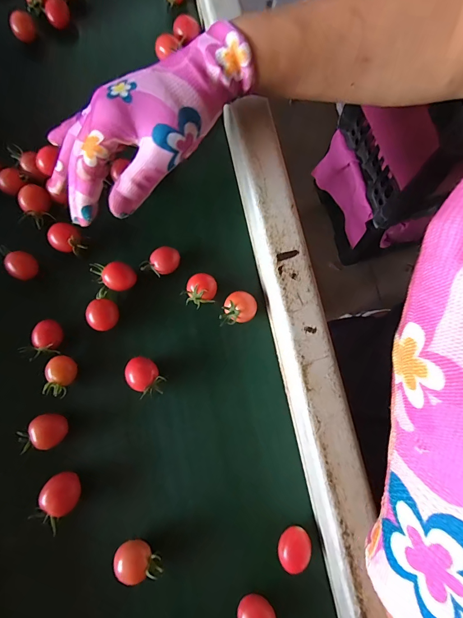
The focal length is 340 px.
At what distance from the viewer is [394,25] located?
22.9 cm

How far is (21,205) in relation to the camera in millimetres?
303

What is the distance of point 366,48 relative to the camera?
0.771 ft

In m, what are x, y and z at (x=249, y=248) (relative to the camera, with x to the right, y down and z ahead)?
(0.017, -0.058, 0.323)

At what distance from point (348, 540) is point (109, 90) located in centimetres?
33.6

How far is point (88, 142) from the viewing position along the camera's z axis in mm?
227

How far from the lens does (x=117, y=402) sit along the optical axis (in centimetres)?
29.1

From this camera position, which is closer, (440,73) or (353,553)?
(353,553)

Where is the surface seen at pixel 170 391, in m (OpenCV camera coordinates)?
(-0.053, 0.072, 0.293)

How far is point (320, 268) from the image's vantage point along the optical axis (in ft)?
2.90

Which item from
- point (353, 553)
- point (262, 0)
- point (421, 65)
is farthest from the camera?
point (262, 0)

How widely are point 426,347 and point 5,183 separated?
1.185 feet

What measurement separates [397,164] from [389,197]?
12.0 cm

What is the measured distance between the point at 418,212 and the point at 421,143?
19.5cm

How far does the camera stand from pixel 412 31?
22.9 centimetres

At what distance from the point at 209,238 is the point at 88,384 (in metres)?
0.17

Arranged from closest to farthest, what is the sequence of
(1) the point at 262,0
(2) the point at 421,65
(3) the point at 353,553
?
(3) the point at 353,553, (2) the point at 421,65, (1) the point at 262,0

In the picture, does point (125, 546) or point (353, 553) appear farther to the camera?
point (125, 546)

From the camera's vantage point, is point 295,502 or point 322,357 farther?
point 295,502

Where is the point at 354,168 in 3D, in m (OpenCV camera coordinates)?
(0.254, -0.290, 0.691)

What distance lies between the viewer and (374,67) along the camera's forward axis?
0.25m

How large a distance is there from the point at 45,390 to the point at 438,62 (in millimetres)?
385

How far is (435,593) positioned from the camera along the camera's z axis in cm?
10.0
